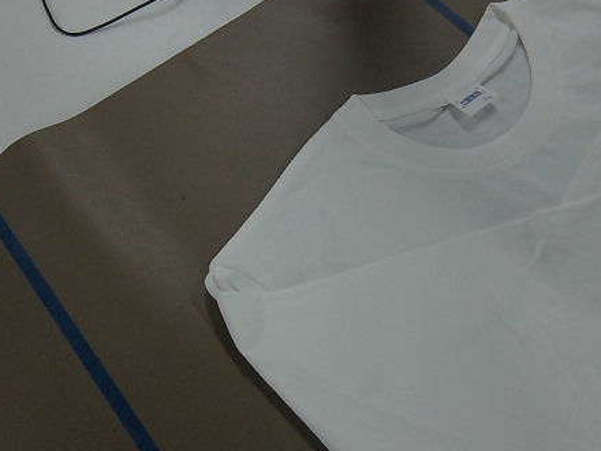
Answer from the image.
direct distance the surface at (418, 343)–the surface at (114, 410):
0.20 m
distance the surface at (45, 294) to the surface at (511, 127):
0.37 m
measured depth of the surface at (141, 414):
0.40 m
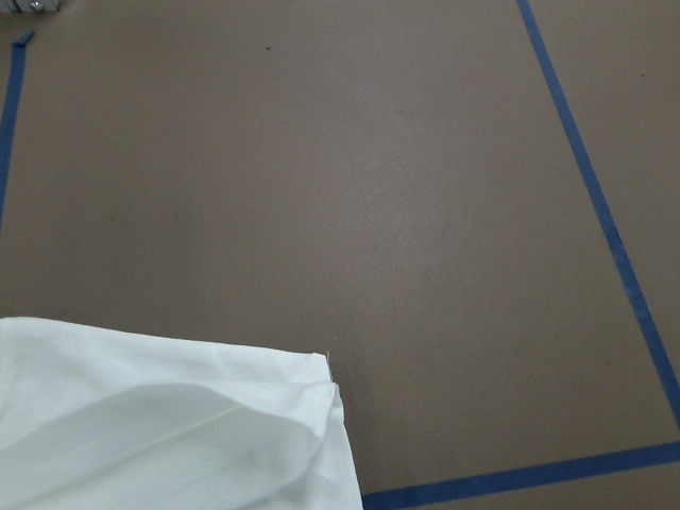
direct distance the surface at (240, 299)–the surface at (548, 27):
0.33 m
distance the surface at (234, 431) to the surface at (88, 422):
0.08 m
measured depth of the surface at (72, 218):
0.31 m
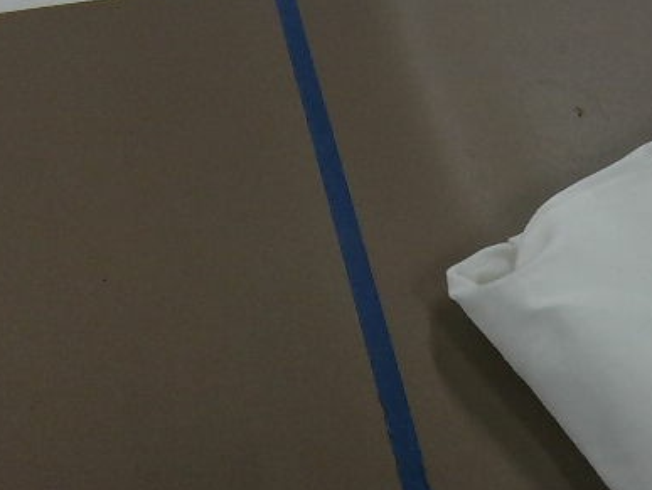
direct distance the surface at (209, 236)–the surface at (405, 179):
0.09 m
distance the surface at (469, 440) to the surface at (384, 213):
0.10 m
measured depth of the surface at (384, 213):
0.34 m
